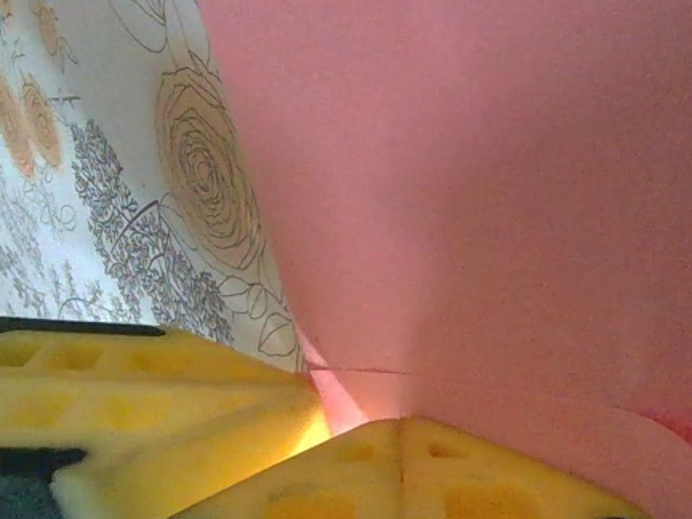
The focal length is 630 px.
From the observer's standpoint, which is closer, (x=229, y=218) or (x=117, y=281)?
(x=229, y=218)

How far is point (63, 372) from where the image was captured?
4.02 inches

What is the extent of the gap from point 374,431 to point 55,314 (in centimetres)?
23.7

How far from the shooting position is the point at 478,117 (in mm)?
63

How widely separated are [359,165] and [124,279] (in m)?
0.122

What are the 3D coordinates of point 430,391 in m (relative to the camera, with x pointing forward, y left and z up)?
(0.086, -0.012, -0.018)

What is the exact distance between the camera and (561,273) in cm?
6.2

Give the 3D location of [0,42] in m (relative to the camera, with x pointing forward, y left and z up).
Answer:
(0.200, 0.109, 0.069)

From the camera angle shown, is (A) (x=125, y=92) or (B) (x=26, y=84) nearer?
(A) (x=125, y=92)

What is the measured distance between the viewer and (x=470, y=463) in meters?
0.076

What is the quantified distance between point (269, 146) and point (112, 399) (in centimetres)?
4.4

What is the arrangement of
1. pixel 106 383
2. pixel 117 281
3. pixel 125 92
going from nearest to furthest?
1. pixel 106 383
2. pixel 125 92
3. pixel 117 281

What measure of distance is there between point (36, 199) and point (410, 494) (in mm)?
212

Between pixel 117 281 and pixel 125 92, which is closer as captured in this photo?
pixel 125 92

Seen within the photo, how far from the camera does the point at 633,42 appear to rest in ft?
0.157

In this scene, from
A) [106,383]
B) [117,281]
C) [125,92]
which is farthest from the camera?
[117,281]

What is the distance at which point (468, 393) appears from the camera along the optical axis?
0.081 meters

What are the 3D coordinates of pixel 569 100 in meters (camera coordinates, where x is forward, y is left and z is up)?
(0.054, -0.020, 0.014)

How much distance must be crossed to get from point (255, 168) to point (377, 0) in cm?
4.1

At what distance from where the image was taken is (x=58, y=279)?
254 millimetres

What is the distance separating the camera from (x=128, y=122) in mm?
140

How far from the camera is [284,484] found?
7.4 cm

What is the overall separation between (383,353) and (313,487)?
24 mm
